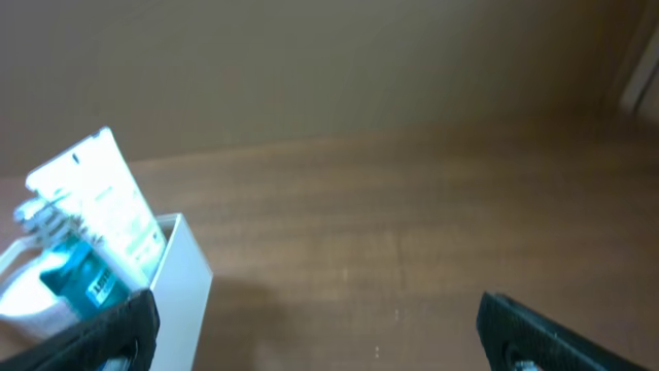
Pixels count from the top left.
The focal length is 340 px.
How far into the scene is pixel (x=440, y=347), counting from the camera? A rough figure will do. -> 31 centimeters.
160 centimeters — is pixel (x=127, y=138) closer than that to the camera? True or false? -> True.
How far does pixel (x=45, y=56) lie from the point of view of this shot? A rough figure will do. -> 56 centimeters.
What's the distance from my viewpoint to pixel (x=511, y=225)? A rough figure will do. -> 42 centimeters.
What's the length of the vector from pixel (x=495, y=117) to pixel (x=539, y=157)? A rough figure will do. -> 15 centimeters.
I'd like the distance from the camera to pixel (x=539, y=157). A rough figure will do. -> 52 centimeters.
